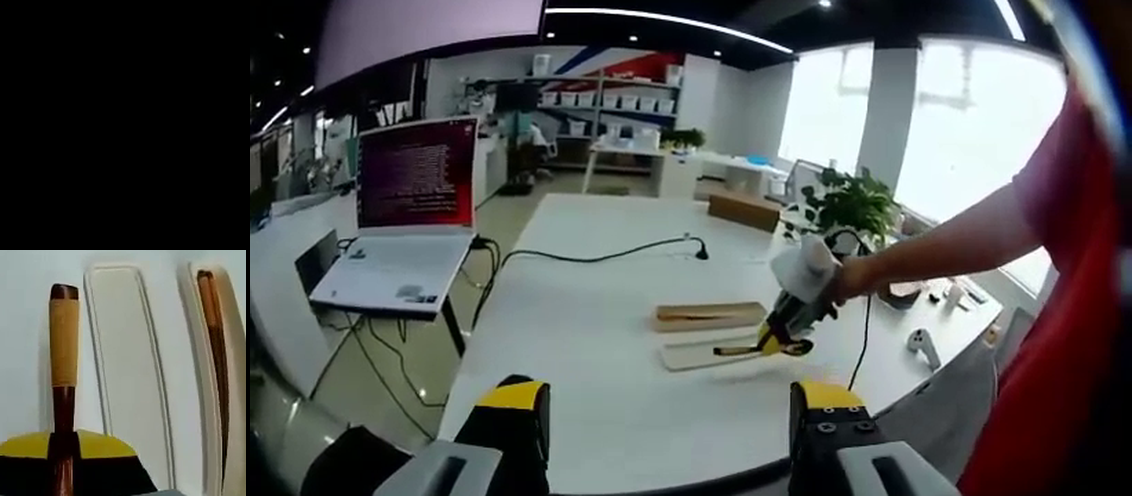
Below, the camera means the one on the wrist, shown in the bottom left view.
Comparing how far the dark wooden utensil at pixel (220, 365) and the point at (64, 355) are from the camera, the farther is the dark wooden utensil at pixel (220, 365).
In terms of distance to the camera, between the spoon at pixel (64, 399) and the tray at pixel (132, 369) the larger belongs to the tray.
The spoon at pixel (64, 399) and the dark wooden utensil at pixel (220, 365) sit about 0.161 m from each other.
